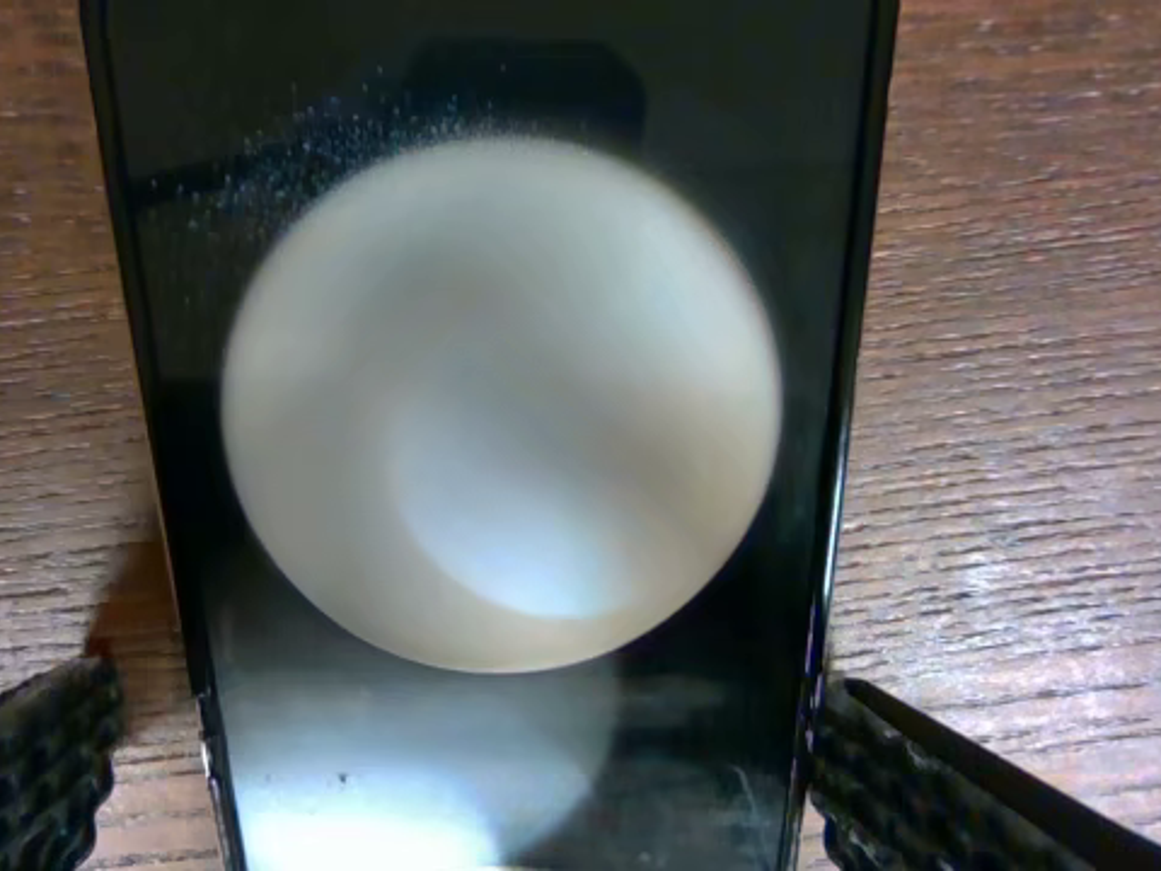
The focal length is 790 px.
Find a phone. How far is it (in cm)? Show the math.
Pixel: (608, 763)
Endpoints: (151, 435), (845, 435)
Size in pixels = 845 - 151 = 694 px
Actual size: about 7.7 cm
Distance = focal length * actual size / size in pixels = 790 * 7.7 / 694 = 8.8 cm
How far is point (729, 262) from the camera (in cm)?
8.1
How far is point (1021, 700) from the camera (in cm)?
10.2
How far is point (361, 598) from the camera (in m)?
0.089
